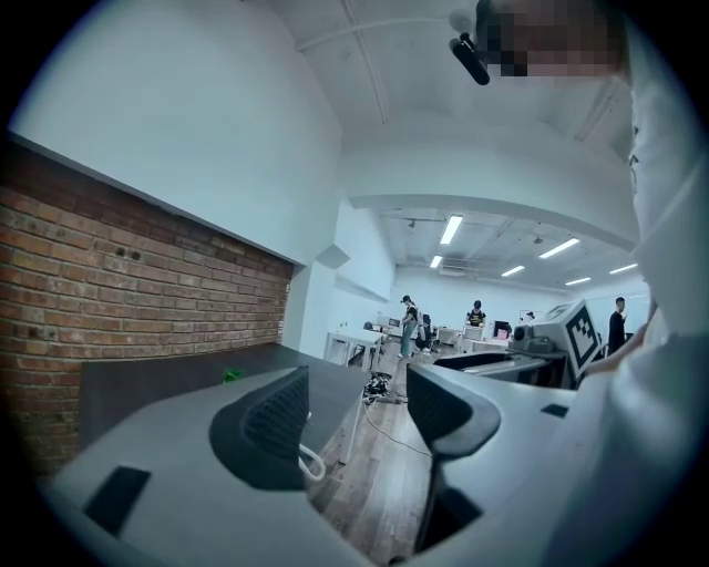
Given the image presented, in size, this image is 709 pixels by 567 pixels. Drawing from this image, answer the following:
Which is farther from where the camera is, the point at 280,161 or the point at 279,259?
the point at 279,259

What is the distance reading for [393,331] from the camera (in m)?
4.451

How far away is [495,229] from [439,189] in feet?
10.359

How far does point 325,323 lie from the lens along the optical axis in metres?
1.606

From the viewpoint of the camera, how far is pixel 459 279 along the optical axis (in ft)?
16.540

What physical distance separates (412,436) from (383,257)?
140.18 inches

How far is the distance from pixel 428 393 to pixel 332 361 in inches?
95.84

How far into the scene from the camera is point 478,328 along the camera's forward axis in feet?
9.925

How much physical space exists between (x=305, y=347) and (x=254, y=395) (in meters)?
1.388

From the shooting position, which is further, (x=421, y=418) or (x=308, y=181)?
(x=308, y=181)

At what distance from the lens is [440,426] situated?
69mm

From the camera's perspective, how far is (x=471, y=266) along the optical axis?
16.033 ft

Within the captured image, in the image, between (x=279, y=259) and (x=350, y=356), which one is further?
(x=350, y=356)

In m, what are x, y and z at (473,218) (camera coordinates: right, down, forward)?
(2.446, -1.363, 2.898)

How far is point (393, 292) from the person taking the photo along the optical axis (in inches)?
216.98

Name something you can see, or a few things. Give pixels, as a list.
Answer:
- cord [312,464]

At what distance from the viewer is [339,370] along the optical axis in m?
0.960

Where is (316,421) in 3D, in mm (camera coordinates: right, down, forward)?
(-132, 473, 476)
